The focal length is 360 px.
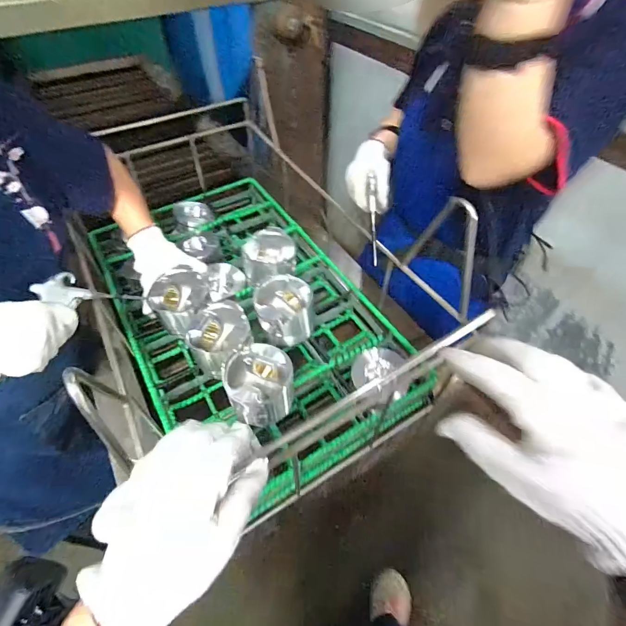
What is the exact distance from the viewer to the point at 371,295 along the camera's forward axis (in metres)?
0.960

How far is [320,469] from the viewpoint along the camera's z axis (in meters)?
0.657

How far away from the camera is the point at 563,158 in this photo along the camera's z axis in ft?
1.381

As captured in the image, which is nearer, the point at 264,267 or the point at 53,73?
the point at 264,267

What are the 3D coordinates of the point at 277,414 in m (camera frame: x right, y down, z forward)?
(-0.062, 0.177, 0.625)

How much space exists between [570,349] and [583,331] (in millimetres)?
71

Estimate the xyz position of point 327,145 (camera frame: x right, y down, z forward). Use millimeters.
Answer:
(62, -729, 1559)

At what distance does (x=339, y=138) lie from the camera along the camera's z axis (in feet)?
4.984

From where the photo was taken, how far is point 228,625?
1021 millimetres

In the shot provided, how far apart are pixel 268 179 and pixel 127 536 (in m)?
1.263

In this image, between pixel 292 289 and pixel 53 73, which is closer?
pixel 292 289

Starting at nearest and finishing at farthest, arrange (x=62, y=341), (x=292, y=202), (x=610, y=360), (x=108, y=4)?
1. (x=62, y=341)
2. (x=108, y=4)
3. (x=610, y=360)
4. (x=292, y=202)

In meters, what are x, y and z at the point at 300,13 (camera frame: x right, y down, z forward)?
(-0.033, -0.780, 0.932)

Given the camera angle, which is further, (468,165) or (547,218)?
(547,218)

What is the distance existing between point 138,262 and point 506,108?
2.200 feet

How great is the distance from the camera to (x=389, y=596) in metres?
1.038

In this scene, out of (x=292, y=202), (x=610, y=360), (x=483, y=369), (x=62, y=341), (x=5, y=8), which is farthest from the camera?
(x=292, y=202)

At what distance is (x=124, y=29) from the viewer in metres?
1.493

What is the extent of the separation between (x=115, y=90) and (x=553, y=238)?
1864mm

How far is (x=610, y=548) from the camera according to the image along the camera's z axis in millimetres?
205

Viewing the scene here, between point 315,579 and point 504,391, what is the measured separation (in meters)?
1.144

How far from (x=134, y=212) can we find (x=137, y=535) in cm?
62.7

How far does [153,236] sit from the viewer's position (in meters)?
0.721
